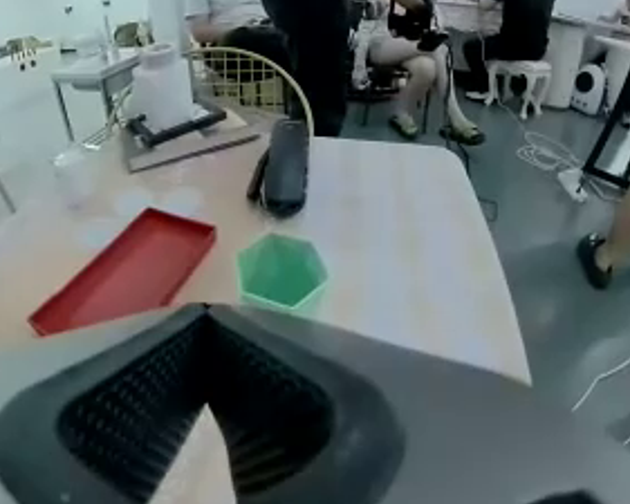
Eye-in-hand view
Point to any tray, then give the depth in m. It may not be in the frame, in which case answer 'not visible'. [128, 269], 0.33 m
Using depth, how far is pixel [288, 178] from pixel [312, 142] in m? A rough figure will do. Approximately 0.17 m.
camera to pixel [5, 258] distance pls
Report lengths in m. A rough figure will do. Approximately 0.31 m.
